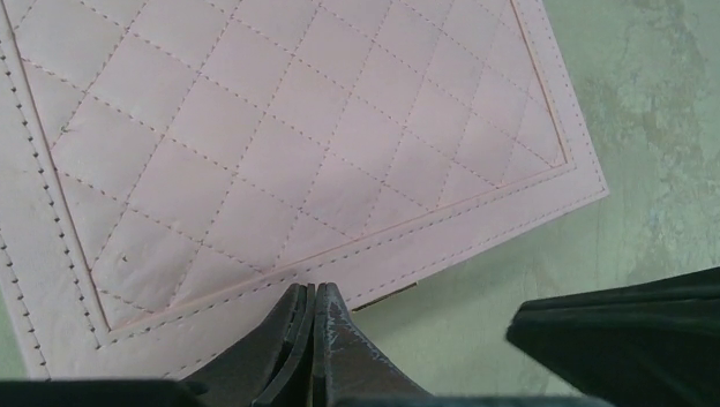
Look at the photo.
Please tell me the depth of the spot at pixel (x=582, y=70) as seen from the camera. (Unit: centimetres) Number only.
39.0
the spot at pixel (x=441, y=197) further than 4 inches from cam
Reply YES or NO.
YES.
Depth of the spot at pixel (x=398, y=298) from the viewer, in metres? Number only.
0.276
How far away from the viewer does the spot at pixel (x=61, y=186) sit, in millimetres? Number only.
124
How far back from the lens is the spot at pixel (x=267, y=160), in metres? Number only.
0.151
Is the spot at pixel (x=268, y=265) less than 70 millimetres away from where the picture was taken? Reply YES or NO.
NO.
